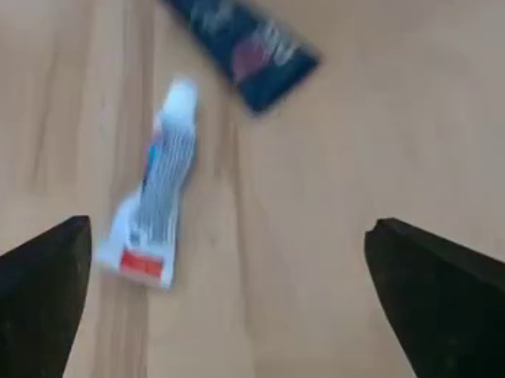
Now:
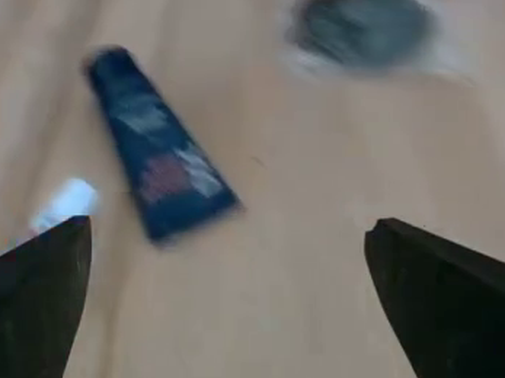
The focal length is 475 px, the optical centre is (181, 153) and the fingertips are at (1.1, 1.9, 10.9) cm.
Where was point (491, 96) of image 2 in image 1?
out of view
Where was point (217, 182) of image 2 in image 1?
[291, 52]
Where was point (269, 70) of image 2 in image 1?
out of view
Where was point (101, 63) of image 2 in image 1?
out of view
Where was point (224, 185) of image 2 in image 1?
[299, 51]
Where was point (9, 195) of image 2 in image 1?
[130, 110]
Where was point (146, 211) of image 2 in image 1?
[243, 92]
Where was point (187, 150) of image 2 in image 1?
[259, 31]
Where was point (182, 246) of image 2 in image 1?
[279, 111]
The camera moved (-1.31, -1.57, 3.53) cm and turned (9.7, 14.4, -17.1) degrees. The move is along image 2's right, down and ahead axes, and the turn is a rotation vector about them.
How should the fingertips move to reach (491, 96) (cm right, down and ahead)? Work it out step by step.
Same point in image 1: out of view, so can't triangulate
Depth ≈ 28.2 cm
Right of the camera ≈ 18.6 cm
Down from the camera ≈ -3.4 cm
From the fingertips = (right, down, depth) − fingertips = (18.6, -3.4, 28.2) − (1.1, 1.9, 10.9) = (17.5, -5.3, 17.3) cm
Between the fingers? no
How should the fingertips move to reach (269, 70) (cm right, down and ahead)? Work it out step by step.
Same point in image 1: out of view, so can't triangulate
Depth ≈ 28.6 cm
Right of the camera = (x − centre x) × depth ÷ focal length = (269 − 181) × 28.6 ÷ 475 = 5.3 cm
Down from the camera = (y − centre y) × depth ÷ focal length = (70 − 153) × 28.6 ÷ 475 = -5.0 cm
From the fingertips = (right, down, depth) − fingertips = (5.3, -5.0, 28.6) − (1.1, 1.9, 10.9) = (4.2, -6.9, 17.7) cm
Between the fingers? no
